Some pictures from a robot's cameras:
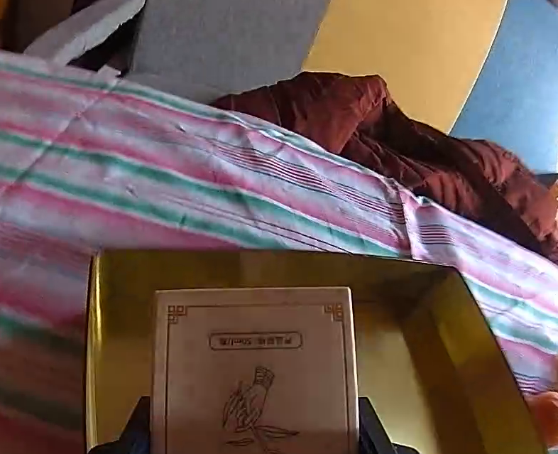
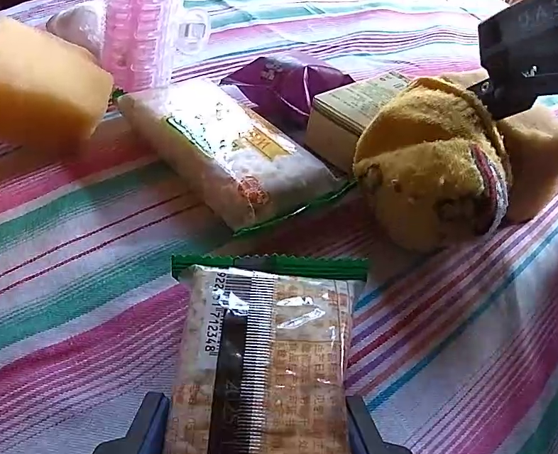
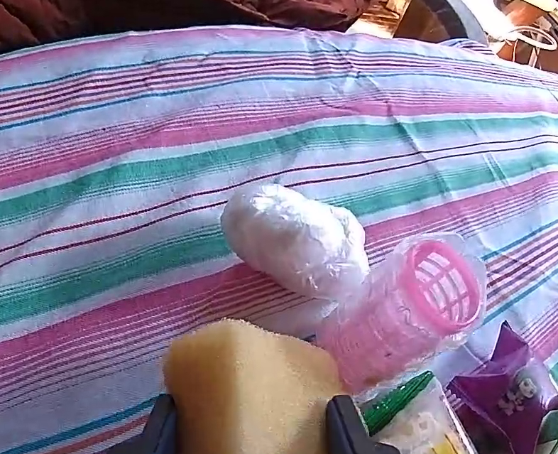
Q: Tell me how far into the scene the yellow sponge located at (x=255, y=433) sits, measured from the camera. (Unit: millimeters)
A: about 94 millimetres
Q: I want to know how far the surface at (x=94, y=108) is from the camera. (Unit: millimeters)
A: about 205 millimetres
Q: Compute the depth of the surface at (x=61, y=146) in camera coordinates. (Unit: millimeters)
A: about 185 millimetres
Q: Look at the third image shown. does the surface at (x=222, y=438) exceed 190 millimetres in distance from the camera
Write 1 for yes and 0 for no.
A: 0
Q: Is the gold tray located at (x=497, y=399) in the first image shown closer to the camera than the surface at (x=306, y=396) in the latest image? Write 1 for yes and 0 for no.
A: 0
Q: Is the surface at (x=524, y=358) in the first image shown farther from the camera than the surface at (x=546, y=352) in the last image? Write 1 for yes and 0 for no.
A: 1
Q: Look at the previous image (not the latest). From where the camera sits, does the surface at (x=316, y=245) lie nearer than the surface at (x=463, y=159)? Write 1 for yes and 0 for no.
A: 0
